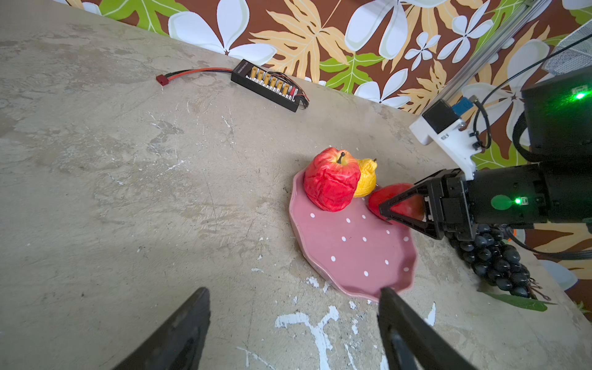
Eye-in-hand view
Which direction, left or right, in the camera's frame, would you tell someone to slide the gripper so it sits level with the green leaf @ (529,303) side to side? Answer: right
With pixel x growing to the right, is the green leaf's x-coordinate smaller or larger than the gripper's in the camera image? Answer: larger
